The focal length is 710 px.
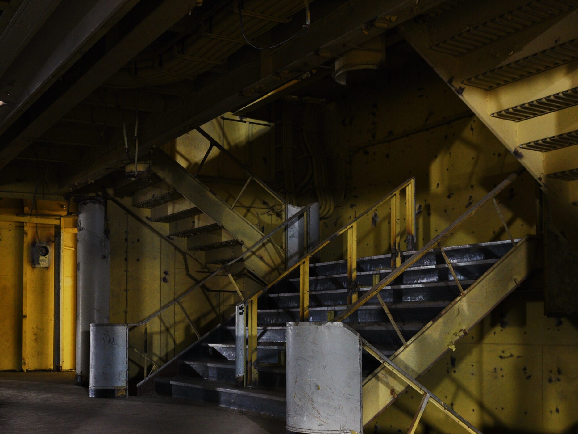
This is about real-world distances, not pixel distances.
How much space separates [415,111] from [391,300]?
9.37 feet

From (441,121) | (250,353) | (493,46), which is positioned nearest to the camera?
(493,46)

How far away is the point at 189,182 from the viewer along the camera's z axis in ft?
28.3

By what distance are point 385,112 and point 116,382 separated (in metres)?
4.75

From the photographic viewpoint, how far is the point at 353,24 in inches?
179

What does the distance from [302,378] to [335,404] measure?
0.27 metres

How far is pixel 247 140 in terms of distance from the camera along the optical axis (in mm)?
10668

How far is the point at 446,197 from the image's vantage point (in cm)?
827

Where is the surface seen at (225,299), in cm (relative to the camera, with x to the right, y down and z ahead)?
(-95, 125, 1068)

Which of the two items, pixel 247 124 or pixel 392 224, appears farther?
pixel 247 124

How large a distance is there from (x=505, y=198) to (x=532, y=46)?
118 inches

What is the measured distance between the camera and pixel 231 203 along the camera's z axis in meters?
10.5

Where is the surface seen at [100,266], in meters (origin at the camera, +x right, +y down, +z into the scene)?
(-2.60, 0.69, 9.86)

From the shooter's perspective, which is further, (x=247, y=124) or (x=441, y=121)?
(x=247, y=124)

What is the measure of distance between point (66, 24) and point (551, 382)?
5.41 meters

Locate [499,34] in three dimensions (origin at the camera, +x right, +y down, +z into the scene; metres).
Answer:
(1.50, -1.30, 4.97)

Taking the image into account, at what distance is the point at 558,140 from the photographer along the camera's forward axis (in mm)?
5129

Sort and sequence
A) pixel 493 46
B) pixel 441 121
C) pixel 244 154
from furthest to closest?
pixel 244 154 → pixel 441 121 → pixel 493 46

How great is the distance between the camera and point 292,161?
1060 cm

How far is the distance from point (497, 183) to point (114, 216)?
5.48 m

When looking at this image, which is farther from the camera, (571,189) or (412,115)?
(412,115)

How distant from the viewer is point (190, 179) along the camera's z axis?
8.63 m

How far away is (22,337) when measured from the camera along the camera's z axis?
41.3ft
